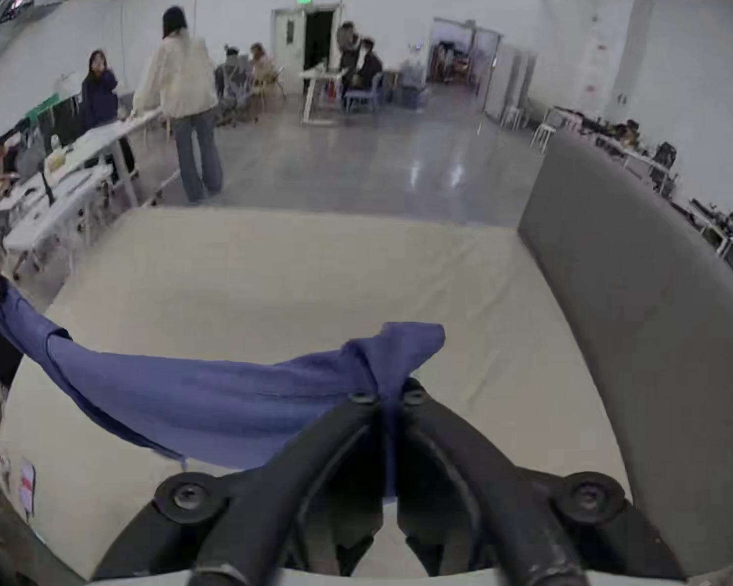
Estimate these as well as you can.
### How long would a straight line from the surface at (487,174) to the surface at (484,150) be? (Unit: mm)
about 1001 mm

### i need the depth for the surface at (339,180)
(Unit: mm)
about 2429 mm

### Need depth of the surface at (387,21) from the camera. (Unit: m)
about 4.01 m

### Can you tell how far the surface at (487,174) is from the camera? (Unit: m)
about 2.84 m

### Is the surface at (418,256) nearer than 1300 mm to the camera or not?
yep

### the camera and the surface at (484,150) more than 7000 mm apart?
nope

